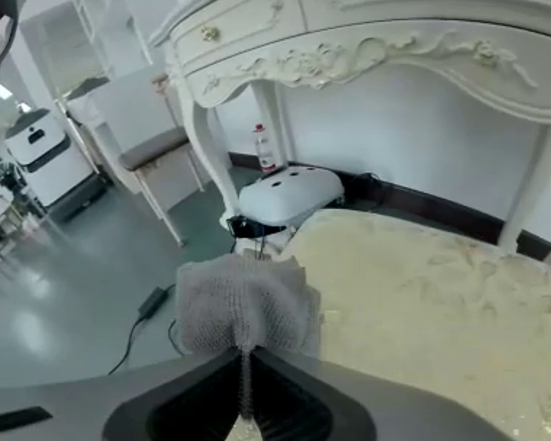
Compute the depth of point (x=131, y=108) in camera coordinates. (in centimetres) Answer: 89
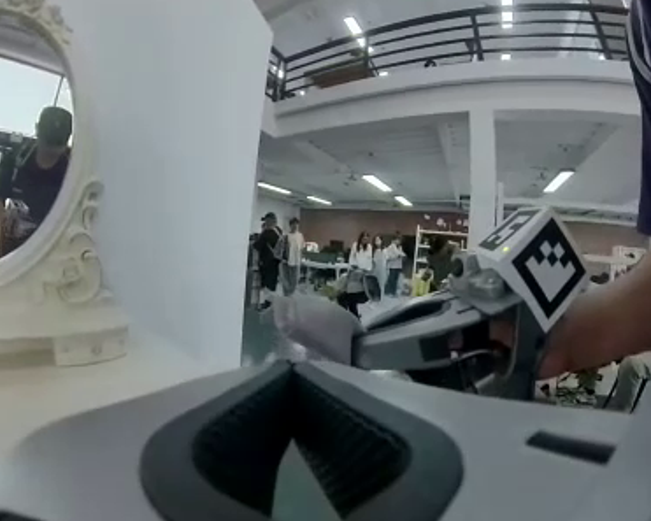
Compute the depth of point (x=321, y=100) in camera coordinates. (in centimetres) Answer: 278
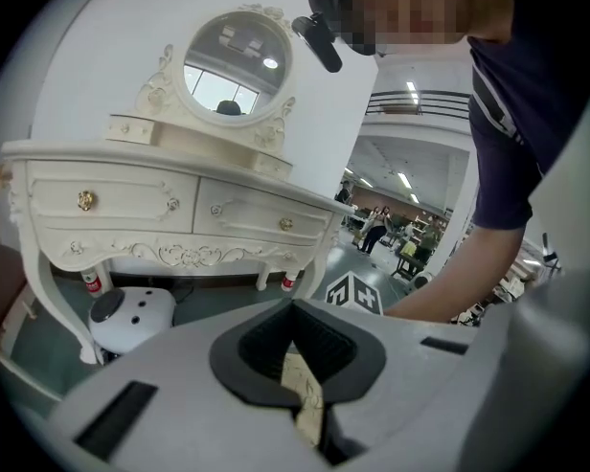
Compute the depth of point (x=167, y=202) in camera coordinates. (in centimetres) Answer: 21
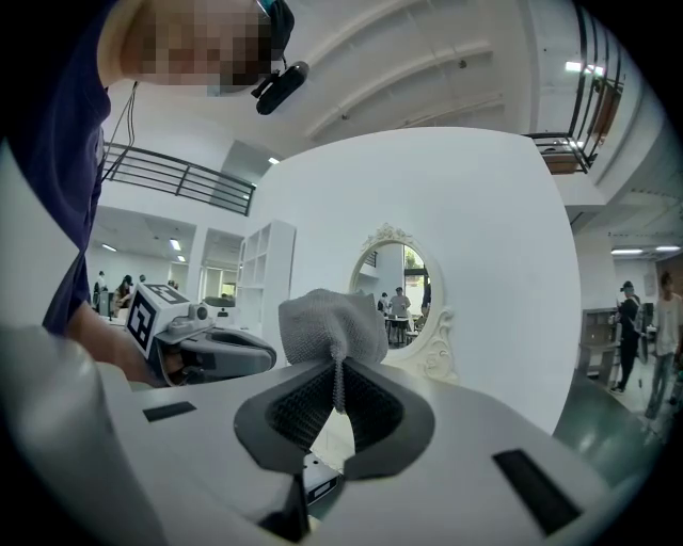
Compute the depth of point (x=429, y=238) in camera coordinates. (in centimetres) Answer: 75
